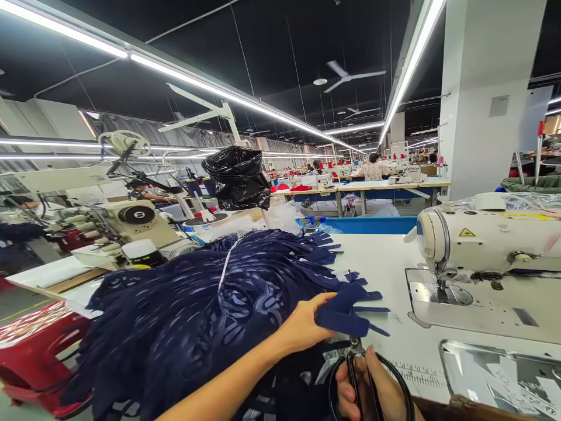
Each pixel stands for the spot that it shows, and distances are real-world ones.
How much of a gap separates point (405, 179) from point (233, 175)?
1.93 m

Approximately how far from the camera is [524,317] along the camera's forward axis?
250 mm

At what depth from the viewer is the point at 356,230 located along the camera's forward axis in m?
0.96

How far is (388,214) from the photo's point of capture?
5.704 ft

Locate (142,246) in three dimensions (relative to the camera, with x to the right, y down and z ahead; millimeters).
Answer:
(-371, 132, 602)

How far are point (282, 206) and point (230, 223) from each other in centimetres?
34.9

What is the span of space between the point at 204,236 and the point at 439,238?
104.6 cm

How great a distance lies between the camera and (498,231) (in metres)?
0.21

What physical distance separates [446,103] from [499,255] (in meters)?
3.08

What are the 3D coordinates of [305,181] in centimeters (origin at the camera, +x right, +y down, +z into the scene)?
(33.6, -49.7, 240.1)

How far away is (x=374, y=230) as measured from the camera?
0.92 metres

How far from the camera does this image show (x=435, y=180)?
1773 millimetres

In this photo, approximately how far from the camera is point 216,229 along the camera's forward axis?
3.684 feet

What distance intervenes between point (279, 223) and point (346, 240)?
1.263 feet

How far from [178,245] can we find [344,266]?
22.42 inches

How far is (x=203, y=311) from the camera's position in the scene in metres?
0.36

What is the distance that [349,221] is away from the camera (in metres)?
0.95

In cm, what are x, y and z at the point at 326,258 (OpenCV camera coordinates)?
(14.9, 20.5, 57.1)
